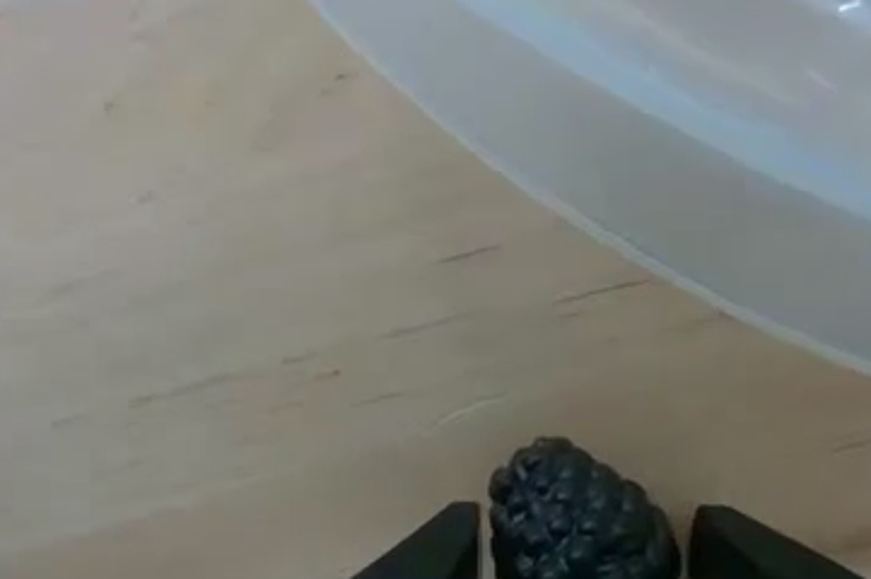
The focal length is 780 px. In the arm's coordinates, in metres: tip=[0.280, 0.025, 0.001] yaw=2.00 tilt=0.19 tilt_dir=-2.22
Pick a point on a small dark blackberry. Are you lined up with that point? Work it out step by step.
Small dark blackberry: pixel (587, 553)
Spot straight below the gripper: (593, 537)
Offset right in the image ≈ -0.001 m
Offset up in the image ≈ 0.000 m
Image right, in the arm's axes = (cos(yaw), sin(yaw)) = (cos(2.00), sin(2.00)) = (-0.416, 0.909)
Image up, in the arm's axes = (-sin(yaw), cos(yaw)) = (-0.909, -0.416)
Move = offset right × image right + offset up × image up = -0.001 × (-0.416, 0.909) + 0.000 × (-0.909, -0.416) = (0.000, -0.001) m
Goal = tip + move = (0.280, 0.025) + (0.000, -0.001) = (0.280, 0.024) m
Distance to move = √(0.000² + (-0.001)²) = 0.001 m
Lined up (within 0.02 m)? 0.001 < 0.02, so yes
